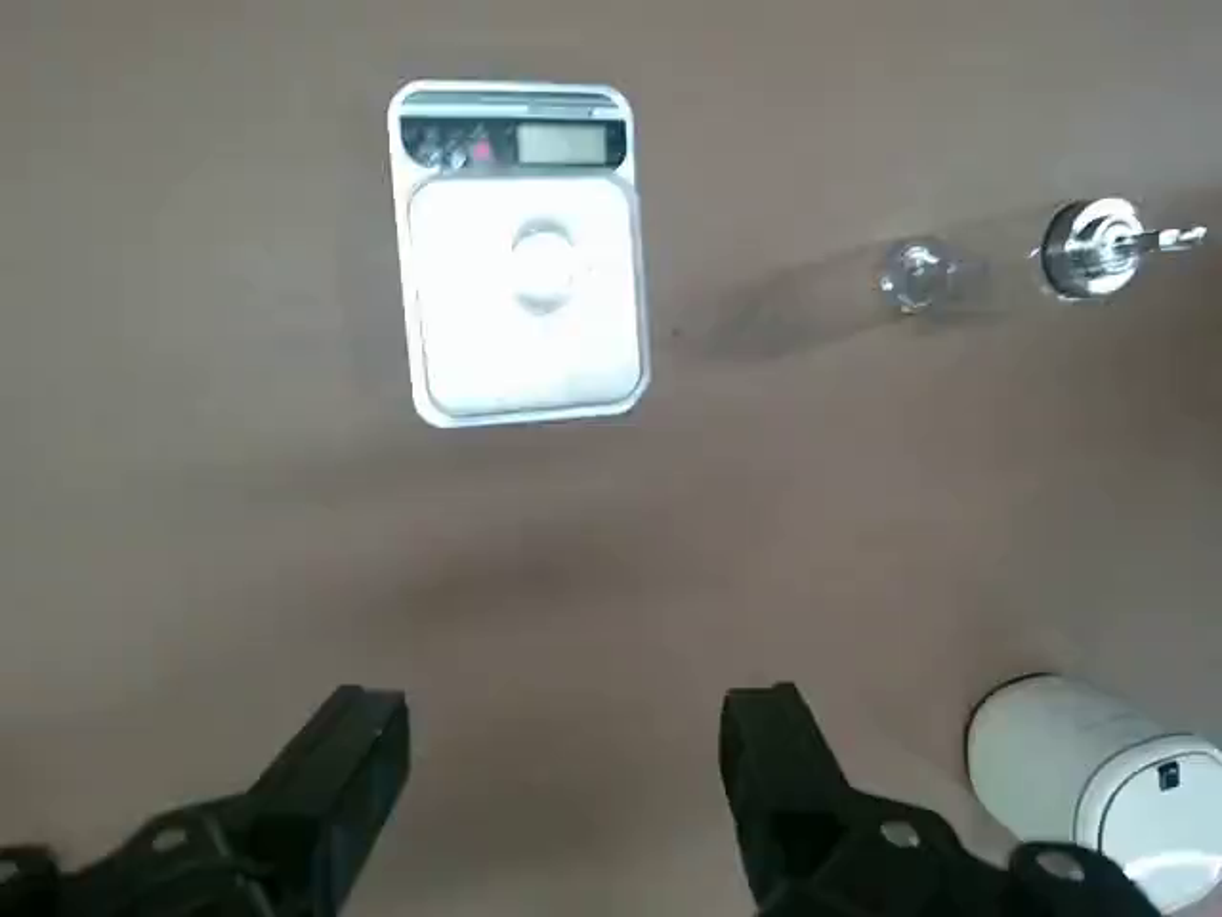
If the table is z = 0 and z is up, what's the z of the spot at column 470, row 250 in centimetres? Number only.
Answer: 3.0
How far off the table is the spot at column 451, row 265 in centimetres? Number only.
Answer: 2.9
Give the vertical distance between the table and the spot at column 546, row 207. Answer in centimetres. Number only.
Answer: 3.0
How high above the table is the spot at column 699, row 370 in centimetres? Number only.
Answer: 0.0
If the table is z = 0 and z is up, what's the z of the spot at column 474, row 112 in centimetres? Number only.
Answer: 1.8
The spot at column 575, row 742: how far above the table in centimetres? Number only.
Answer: 0.0
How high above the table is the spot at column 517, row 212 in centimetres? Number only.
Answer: 3.0
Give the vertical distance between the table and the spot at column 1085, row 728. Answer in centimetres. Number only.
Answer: 9.1
